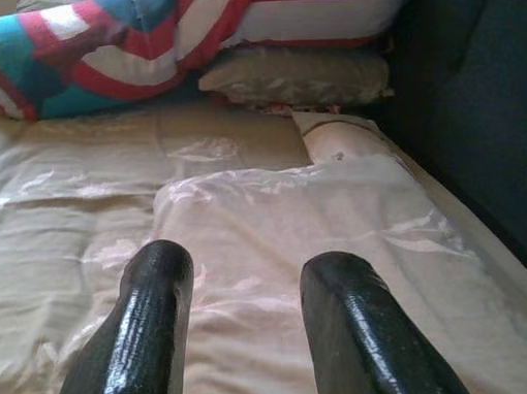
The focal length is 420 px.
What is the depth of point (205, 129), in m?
0.843
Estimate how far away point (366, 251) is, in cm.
44.2
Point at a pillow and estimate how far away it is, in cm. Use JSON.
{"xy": [257, 75], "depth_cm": 82.0}
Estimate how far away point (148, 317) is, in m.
0.068
